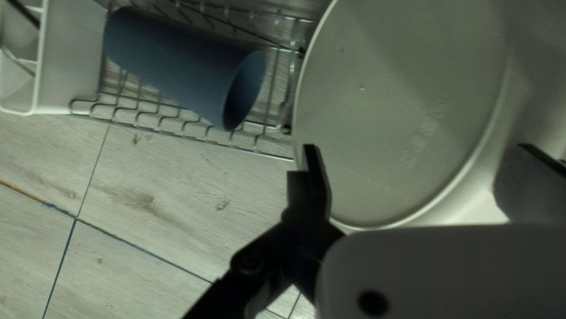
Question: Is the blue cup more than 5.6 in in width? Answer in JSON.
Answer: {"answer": false}

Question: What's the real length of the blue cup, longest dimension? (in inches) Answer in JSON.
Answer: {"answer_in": 6.4}

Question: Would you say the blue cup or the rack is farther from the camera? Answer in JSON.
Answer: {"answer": "rack"}

